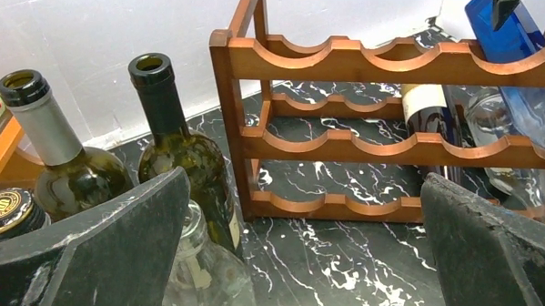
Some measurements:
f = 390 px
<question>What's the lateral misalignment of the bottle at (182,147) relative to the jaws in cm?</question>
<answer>That's 10 cm to the left.</answer>
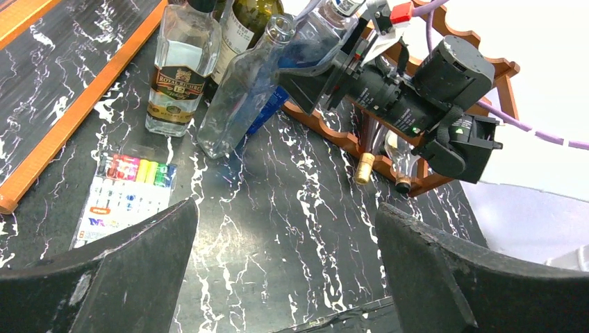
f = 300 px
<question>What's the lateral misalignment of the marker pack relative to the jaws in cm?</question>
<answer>That's 21 cm to the left.</answer>
